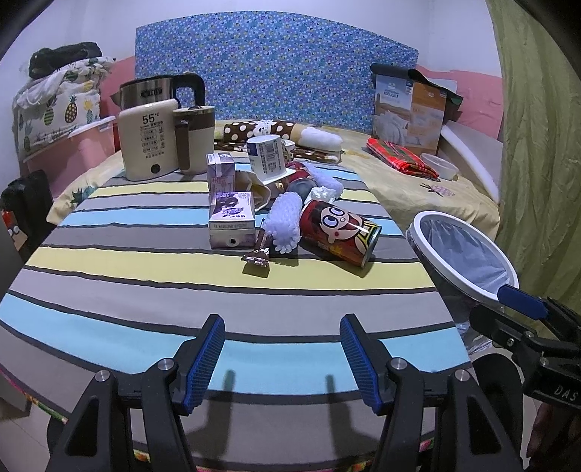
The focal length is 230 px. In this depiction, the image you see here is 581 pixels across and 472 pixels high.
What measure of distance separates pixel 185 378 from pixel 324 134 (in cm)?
84.7

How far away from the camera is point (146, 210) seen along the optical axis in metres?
0.301

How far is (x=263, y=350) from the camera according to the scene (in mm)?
158

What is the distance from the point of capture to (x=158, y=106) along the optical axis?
339 mm

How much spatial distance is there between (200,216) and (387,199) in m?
0.574

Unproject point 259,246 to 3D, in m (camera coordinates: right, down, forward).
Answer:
(-0.032, 0.010, 0.237)

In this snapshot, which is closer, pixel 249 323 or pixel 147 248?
pixel 249 323

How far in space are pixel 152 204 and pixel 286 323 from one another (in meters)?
0.285

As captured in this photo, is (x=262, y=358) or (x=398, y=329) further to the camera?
(x=398, y=329)

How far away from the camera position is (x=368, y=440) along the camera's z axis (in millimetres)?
102

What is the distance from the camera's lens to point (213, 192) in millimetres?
301

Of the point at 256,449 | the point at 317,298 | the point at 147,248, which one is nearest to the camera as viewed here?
the point at 256,449

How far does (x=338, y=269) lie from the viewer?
24.3 centimetres

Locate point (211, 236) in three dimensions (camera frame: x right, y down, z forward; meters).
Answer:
(-0.084, -0.001, 0.240)

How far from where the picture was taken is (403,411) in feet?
0.157

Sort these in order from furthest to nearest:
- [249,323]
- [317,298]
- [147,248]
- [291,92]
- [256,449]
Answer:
[291,92] → [147,248] → [317,298] → [249,323] → [256,449]

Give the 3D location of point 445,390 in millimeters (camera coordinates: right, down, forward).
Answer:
(58, 55, 57)

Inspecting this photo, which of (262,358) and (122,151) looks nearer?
(262,358)

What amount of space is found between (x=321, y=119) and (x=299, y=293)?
4.886 ft

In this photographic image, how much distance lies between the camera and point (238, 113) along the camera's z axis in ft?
4.336

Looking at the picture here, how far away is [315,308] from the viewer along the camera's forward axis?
0.647 ft

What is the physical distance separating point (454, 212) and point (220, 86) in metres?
1.428

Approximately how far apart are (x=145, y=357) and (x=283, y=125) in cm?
84.0
